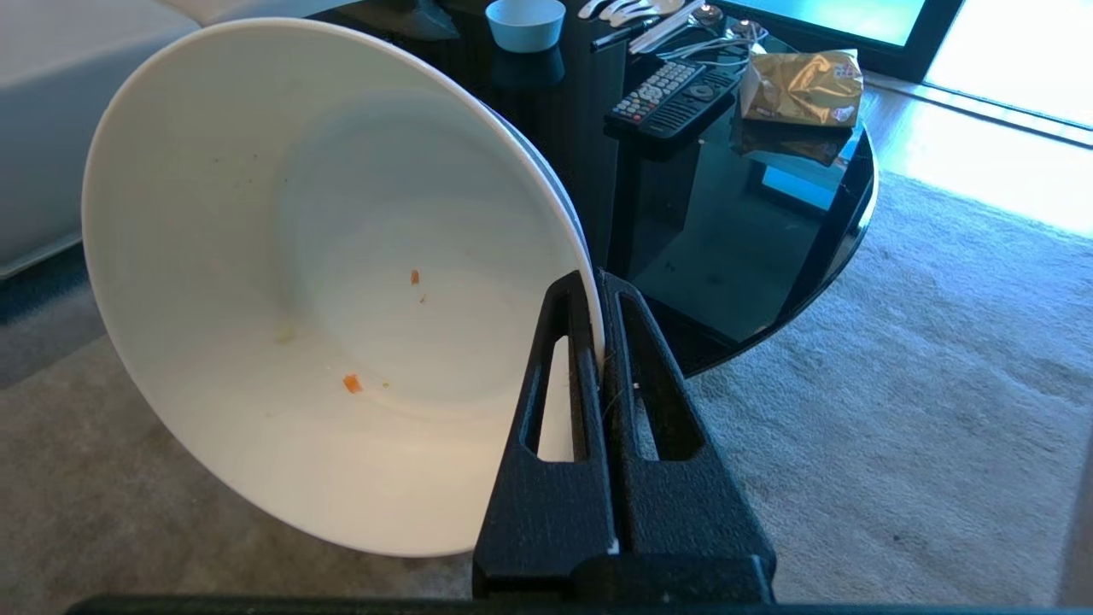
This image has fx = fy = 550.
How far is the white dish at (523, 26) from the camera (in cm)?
82.5
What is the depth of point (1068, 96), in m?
1.534
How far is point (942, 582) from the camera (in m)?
0.763
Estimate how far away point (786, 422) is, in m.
0.927
